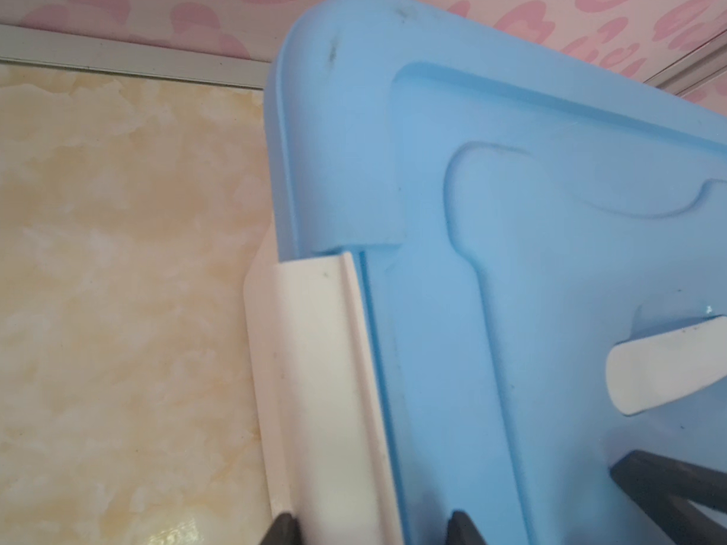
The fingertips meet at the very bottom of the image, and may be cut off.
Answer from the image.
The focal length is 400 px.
Vertically, in the gripper's view, how far is the blue lid @ column 551, row 211 from the jaws' center line? Roughly is fine.

5cm up

Would the blue lid @ column 551, row 211 remain out ahead of the end effector after it moves 5cm forward? Reply YES or NO.

YES

